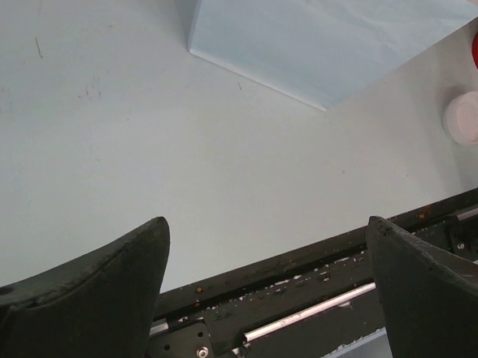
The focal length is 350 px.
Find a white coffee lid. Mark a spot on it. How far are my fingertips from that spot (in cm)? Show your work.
Where the fingertips would meet: at (267, 224), depth ≈ 14.9 cm
White coffee lid: at (468, 115), depth ≈ 59.1 cm
Ahead = object depth − fingertip depth = 59.1 − 14.9 = 44.2 cm
Right of the fingertips ≈ 33.8 cm
Down from the fingertips ≈ -13.1 cm
Total distance = √(ahead² + right² + down²) = √(44.2² + 33.8² + (-13.1)²) = 57.2 cm
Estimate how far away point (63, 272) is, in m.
0.088
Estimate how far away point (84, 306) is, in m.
0.082
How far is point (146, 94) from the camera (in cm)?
43.5
